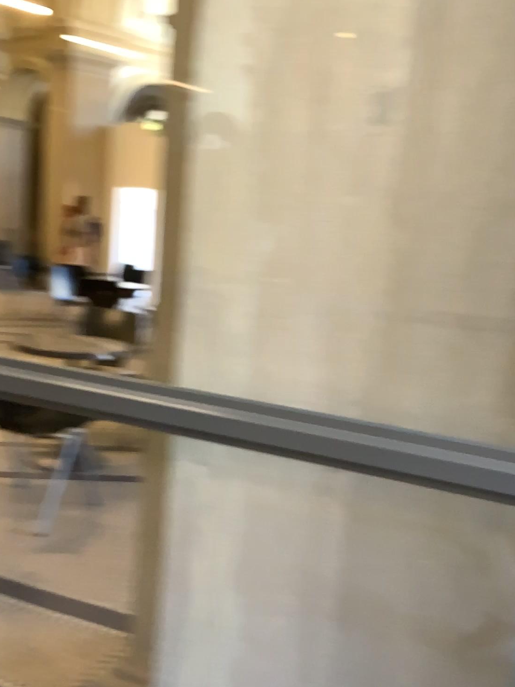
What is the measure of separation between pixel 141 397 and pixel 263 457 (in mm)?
444

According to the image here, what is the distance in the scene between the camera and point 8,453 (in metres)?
4.19

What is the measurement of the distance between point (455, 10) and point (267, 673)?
1470 millimetres

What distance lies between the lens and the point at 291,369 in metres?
1.63

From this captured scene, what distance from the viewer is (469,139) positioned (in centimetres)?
144

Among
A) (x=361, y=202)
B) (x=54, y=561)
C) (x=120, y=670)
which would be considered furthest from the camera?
(x=54, y=561)

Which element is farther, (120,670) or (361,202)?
(120,670)

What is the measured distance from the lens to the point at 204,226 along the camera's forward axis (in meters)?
1.68

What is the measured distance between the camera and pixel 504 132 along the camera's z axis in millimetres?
1416

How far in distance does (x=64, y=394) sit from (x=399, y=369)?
2.18 feet

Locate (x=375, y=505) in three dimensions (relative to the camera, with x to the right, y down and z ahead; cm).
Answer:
(25, 35, 158)

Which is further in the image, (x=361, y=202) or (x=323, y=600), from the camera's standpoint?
(x=323, y=600)

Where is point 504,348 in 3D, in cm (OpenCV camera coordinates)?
(48, 1, 145)

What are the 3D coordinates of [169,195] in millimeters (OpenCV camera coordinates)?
(-214, -361, 1863)

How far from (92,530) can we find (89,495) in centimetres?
43

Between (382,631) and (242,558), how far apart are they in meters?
0.36

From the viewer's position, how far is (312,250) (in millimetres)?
1585

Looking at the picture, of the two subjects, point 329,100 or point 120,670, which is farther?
point 120,670

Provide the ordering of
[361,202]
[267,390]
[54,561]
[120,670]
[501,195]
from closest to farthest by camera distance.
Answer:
1. [501,195]
2. [361,202]
3. [267,390]
4. [120,670]
5. [54,561]

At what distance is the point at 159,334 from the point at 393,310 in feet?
2.42

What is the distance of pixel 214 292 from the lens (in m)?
1.68

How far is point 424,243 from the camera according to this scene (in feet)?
4.90

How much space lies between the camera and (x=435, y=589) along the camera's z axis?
61.1 inches
